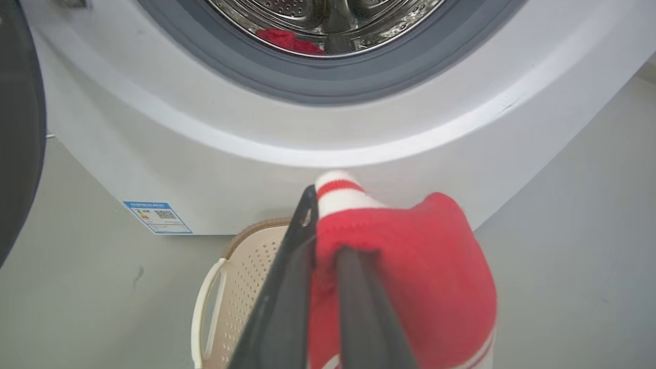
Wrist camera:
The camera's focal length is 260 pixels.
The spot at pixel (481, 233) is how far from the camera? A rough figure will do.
Roughly 54 cm.
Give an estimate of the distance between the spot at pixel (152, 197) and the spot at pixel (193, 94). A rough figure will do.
Roughly 20 cm.
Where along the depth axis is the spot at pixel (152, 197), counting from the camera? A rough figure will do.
Roughly 38 cm.
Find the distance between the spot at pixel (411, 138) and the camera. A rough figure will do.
Roughly 31 cm.
